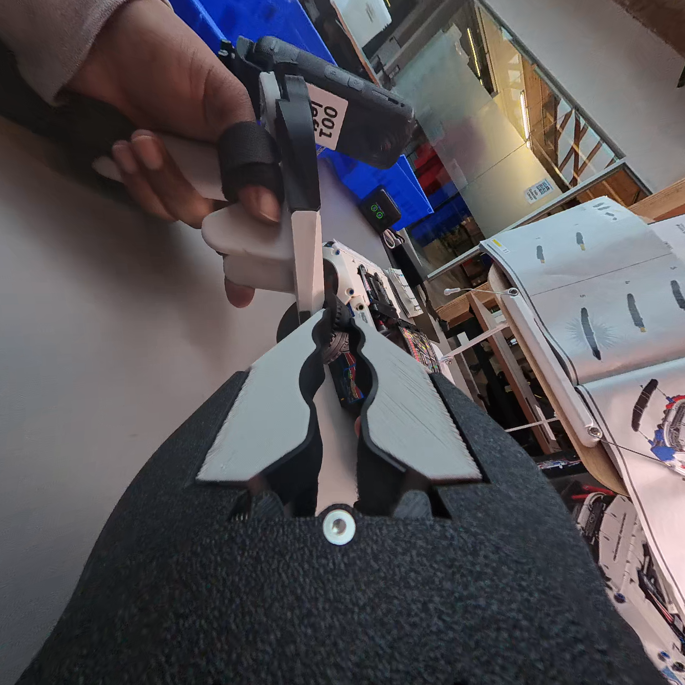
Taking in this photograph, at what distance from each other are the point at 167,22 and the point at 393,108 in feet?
0.423

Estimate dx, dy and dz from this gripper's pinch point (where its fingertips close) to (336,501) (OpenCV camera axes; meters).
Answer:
(-0.005, 0.130, 0.056)

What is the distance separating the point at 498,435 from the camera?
0.073m

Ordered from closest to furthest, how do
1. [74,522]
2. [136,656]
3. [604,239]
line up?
[136,656]
[74,522]
[604,239]

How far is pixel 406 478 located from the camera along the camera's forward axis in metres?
0.065

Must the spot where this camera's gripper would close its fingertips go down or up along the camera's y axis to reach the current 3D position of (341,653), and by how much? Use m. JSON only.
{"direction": "down", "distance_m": 0.056}

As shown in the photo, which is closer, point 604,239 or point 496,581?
point 496,581

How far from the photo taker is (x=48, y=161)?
6.17 inches

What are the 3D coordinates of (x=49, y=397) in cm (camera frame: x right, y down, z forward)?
(-11.9, 2.2, 11.7)

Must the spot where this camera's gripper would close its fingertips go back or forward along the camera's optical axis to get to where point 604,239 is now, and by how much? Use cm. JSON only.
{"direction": "forward", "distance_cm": 24.2}

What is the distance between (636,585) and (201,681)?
0.631 m

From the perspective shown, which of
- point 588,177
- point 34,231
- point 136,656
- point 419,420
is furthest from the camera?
point 588,177

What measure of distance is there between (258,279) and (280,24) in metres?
0.561

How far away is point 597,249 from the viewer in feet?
1.283

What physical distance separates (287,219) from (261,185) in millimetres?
20

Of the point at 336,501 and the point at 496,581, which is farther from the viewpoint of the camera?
the point at 336,501

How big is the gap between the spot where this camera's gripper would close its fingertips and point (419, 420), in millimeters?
85

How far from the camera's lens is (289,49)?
0.177 meters

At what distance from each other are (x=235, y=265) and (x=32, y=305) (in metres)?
0.092

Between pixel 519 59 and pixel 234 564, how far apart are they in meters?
6.259

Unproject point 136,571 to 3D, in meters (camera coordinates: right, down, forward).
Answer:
(-0.035, 0.039, 0.049)

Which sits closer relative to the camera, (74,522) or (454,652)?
(454,652)

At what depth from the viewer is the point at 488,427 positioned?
7.6 centimetres

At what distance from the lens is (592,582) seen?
48 mm

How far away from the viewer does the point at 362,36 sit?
341.3 cm

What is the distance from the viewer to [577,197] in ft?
11.782

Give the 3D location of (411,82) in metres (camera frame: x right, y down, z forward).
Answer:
(1.193, -4.464, 4.942)
